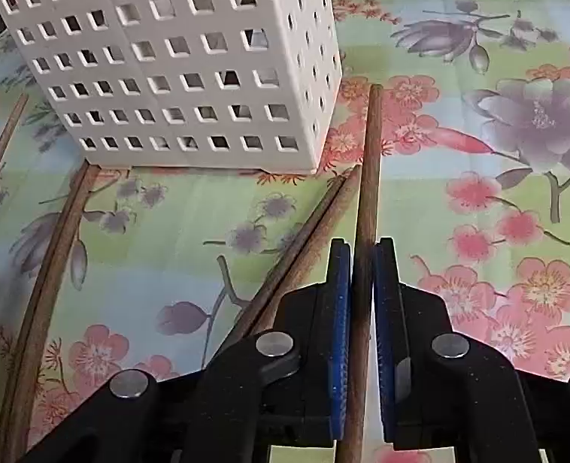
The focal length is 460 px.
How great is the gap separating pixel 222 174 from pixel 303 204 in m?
0.05

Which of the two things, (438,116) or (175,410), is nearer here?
(175,410)

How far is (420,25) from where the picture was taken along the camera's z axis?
279 millimetres

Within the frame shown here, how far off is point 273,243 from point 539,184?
0.12 m

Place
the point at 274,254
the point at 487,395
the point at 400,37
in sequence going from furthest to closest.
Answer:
the point at 400,37, the point at 274,254, the point at 487,395

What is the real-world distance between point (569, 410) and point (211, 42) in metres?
0.16

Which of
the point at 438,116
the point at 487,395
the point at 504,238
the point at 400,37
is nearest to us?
the point at 487,395

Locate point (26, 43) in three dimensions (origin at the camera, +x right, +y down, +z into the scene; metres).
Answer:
(-0.130, -0.082, 0.188)

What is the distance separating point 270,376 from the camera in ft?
0.26

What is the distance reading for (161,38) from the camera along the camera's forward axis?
168 mm

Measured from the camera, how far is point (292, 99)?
0.18m

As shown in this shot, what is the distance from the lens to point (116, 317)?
0.20m

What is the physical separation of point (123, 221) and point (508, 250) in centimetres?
18.3

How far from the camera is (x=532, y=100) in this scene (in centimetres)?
21.5

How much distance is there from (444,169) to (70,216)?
0.20m

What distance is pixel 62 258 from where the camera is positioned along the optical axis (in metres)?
0.23

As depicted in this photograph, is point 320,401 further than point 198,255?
No

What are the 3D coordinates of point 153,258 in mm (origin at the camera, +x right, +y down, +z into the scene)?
(-62, 14, 213)

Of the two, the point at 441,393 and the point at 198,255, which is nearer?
the point at 441,393

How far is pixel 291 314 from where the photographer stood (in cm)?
9.7

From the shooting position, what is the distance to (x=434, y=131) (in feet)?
0.72

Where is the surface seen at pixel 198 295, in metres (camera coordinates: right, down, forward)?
(-0.037, 0.028, 0.195)
